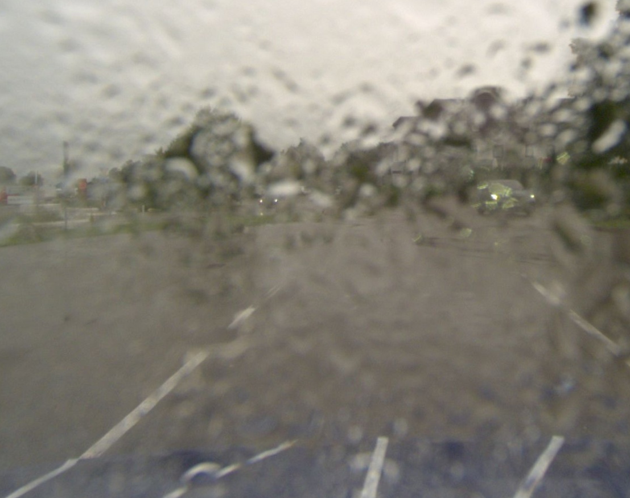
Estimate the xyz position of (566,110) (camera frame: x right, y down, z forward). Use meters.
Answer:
(31.84, -17.19, 59.79)

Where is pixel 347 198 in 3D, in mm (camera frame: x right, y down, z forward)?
(3358, -4791, 48087)

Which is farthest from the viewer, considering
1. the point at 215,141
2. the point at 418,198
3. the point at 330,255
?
the point at 418,198

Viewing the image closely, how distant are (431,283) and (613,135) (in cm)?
1110

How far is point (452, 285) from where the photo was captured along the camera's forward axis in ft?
25.8

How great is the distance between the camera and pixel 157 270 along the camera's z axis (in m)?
10.6

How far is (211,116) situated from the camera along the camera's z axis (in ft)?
81.8

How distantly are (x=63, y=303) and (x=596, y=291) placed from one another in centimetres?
752

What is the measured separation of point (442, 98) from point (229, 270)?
59509 millimetres

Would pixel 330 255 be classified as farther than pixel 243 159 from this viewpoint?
No

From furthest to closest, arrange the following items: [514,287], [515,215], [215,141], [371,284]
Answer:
[215,141] > [515,215] > [371,284] > [514,287]

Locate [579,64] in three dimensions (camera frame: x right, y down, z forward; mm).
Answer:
(8532, -5889, 15028)

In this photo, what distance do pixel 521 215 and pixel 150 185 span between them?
45093 mm

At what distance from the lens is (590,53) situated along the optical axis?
1453 cm

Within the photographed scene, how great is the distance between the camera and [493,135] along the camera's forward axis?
5841cm

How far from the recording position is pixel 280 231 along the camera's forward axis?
17.5 metres

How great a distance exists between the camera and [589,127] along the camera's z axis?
50.2 ft

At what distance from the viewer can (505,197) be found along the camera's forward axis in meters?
20.7

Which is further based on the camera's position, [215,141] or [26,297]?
[215,141]

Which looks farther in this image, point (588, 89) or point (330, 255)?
point (588, 89)

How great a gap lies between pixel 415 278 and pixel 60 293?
5.52 meters

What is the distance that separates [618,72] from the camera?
13938 millimetres

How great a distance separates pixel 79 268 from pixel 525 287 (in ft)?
27.5
